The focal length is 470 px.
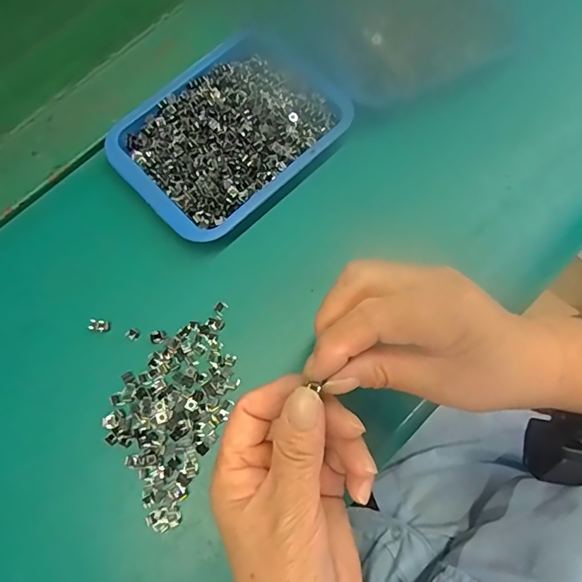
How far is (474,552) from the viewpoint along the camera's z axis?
0.287 meters

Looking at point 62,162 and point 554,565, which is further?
point 62,162

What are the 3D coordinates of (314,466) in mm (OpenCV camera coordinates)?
(11, 78, 208)

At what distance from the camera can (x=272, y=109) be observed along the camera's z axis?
1.084 feet

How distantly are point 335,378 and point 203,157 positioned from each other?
187 millimetres

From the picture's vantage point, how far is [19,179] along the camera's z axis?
34.2 cm

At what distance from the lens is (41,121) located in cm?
35.9

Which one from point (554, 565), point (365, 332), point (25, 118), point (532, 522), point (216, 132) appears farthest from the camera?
point (25, 118)

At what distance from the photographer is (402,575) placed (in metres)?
0.339

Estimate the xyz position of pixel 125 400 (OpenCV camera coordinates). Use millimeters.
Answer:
(-107, 70, 302)

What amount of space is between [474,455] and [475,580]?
0.160 metres

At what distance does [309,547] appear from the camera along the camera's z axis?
19.8 centimetres

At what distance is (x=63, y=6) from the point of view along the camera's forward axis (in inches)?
15.46

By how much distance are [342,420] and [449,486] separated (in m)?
0.227

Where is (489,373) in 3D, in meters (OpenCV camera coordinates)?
(0.090, 0.038, 0.214)

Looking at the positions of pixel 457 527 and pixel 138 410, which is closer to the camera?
pixel 138 410

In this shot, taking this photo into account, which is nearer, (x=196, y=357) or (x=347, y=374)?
(x=347, y=374)

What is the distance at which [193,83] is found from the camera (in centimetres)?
34.8

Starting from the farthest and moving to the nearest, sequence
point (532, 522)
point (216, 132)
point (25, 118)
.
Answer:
point (25, 118) → point (216, 132) → point (532, 522)

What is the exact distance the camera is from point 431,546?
0.344 m

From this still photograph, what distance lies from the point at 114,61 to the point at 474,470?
451mm

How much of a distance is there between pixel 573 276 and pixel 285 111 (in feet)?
3.240

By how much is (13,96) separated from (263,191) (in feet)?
0.734
